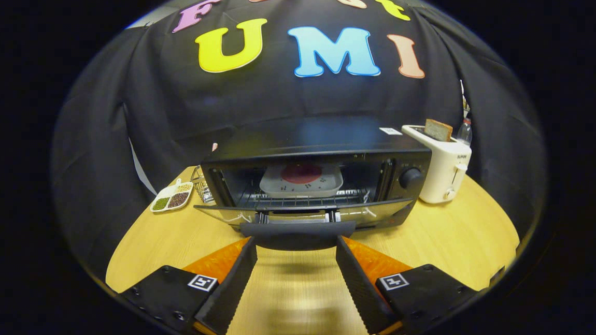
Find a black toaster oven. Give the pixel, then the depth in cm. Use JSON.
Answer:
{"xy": [321, 153], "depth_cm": 20.1}

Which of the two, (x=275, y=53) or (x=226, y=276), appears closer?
(x=226, y=276)

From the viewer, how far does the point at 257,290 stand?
0.193 m

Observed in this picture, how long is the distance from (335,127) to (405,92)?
60.0 centimetres

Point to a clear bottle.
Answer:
(464, 132)

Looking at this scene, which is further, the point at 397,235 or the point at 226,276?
the point at 397,235

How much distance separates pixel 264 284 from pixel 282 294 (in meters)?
0.036

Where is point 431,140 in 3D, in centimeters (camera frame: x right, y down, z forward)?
(29.9, -7.4, 28.9)

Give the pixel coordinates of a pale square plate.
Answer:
(300, 181)

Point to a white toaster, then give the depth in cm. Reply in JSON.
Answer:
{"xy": [442, 163], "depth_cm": 25.9}

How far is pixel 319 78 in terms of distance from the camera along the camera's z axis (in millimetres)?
575

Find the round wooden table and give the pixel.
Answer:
(455, 231)

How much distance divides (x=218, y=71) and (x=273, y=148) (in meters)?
0.598

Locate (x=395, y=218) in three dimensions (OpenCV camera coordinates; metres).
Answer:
(0.171, 0.101, 0.250)

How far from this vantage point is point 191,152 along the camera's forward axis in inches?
26.31

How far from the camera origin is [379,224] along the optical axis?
0.264 meters

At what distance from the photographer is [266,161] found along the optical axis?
0.211 meters

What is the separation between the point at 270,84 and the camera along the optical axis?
1.903 ft

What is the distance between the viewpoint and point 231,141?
0.283 m

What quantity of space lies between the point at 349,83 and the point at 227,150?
58.6cm

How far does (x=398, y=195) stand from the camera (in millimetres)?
227

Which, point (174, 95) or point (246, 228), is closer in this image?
point (246, 228)
